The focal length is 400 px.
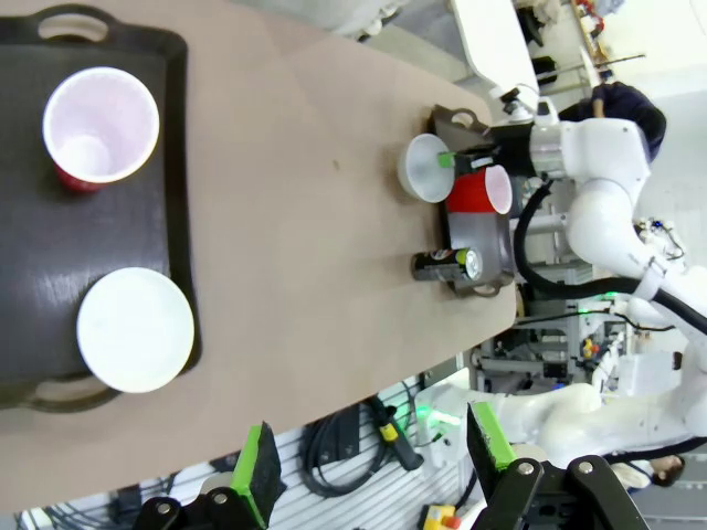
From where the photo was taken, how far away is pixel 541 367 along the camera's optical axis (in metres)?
2.958

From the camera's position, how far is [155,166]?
40.1 cm

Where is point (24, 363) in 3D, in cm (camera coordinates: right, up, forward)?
(-30.5, -8.6, 28.8)

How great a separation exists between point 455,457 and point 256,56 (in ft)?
3.788

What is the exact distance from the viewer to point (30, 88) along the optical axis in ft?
0.922

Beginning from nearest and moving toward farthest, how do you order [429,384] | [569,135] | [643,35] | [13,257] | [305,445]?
[13,257], [569,135], [305,445], [429,384], [643,35]

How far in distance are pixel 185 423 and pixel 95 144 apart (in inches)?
12.89

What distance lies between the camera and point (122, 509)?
43.4 centimetres

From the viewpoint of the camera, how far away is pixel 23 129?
0.283 metres

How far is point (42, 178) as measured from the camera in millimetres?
304

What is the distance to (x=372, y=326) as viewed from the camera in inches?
27.84

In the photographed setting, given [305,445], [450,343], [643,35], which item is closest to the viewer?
[305,445]

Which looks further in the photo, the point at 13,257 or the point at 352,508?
the point at 352,508

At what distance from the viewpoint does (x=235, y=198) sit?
19.14 inches

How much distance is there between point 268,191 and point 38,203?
0.301 m

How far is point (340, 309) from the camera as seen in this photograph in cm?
64.0

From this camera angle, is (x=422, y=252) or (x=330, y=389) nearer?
(x=330, y=389)

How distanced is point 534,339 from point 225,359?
3291 millimetres

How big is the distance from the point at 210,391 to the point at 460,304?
2.248ft

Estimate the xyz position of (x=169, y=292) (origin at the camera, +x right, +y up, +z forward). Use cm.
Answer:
(-18.2, -1.9, 38.8)

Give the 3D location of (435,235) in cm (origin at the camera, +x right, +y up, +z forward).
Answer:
(20.3, 8.5, 88.0)

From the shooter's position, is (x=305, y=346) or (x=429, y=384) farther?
(x=429, y=384)

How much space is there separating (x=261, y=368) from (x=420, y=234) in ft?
1.528
